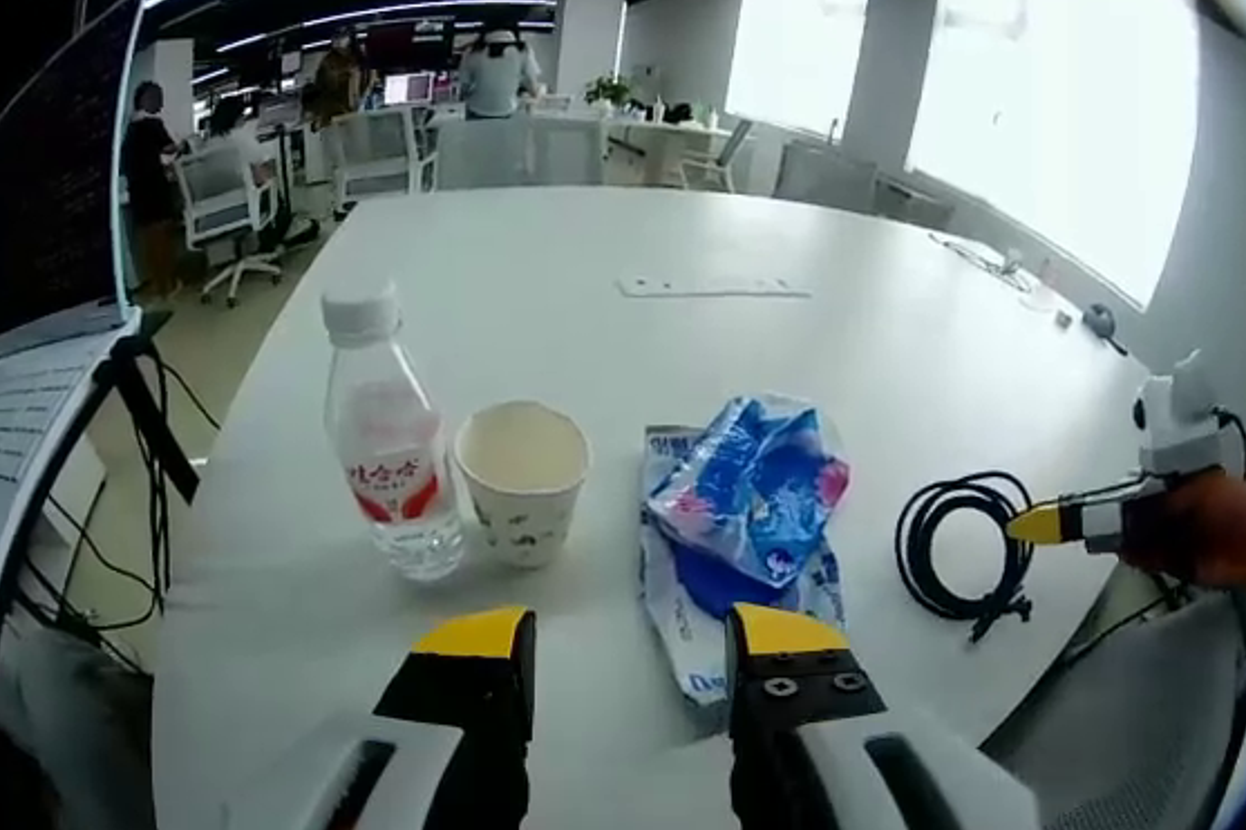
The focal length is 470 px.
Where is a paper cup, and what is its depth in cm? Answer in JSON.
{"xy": [520, 453], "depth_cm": 26.5}
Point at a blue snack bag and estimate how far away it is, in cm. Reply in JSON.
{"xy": [748, 500], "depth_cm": 28.8}
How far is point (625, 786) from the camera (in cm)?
17.4
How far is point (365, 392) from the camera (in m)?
0.170
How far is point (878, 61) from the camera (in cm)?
220.4
